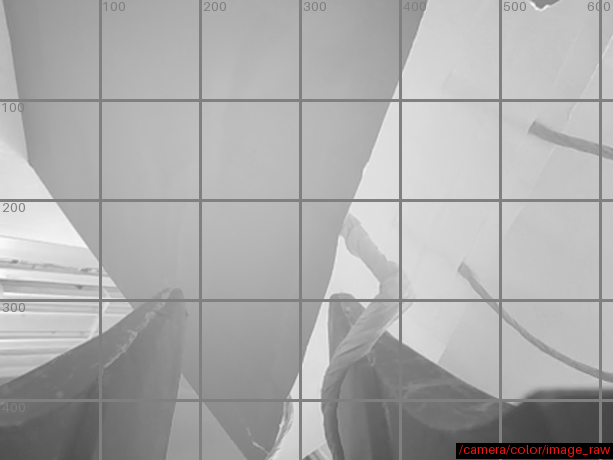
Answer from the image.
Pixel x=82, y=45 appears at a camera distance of 24.0cm.
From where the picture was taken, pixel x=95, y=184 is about 27.7cm away.
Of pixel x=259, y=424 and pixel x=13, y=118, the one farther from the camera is pixel x=13, y=118.
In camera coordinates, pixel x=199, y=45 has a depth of 17.1cm.
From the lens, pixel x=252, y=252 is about 18.1cm away.
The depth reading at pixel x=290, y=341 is 17.9cm.
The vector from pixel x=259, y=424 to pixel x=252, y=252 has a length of 7.2cm.
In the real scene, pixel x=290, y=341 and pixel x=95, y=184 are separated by 15.3cm, point to point.
